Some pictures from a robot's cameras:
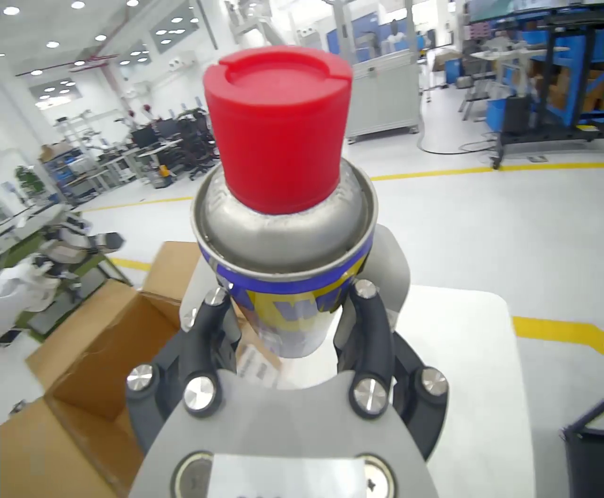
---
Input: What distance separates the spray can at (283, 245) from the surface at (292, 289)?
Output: Approximately 1.6 centimetres
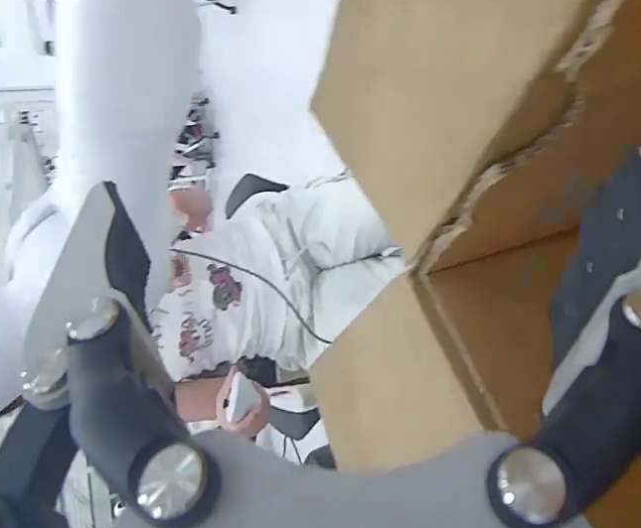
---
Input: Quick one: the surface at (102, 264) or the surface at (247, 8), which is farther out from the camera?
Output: The surface at (247, 8)
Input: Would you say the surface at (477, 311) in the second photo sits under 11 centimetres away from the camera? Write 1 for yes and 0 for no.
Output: 0
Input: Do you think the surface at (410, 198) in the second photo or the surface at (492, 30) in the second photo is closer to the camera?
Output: The surface at (492, 30) in the second photo
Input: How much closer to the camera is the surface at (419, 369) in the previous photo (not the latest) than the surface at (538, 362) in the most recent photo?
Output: 16.1 centimetres
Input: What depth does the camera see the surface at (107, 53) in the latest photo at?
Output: Approximately 26.5 centimetres
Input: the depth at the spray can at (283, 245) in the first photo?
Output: Approximately 6.7 centimetres
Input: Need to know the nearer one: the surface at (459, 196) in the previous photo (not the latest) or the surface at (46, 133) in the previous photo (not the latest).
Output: The surface at (459, 196) in the previous photo (not the latest)
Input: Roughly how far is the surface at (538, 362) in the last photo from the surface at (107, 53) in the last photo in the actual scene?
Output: Approximately 28.7 centimetres
